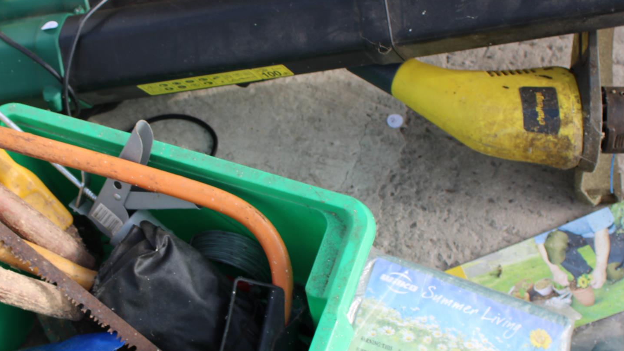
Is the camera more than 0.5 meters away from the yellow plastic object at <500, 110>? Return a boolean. true
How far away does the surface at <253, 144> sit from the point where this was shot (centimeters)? 118.7 centimeters
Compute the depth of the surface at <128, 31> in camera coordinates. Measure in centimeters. 105.2 centimeters
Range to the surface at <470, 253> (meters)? 1.116 meters
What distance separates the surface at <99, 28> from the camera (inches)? 41.7 inches
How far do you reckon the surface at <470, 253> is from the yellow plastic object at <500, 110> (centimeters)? 20.3 centimeters
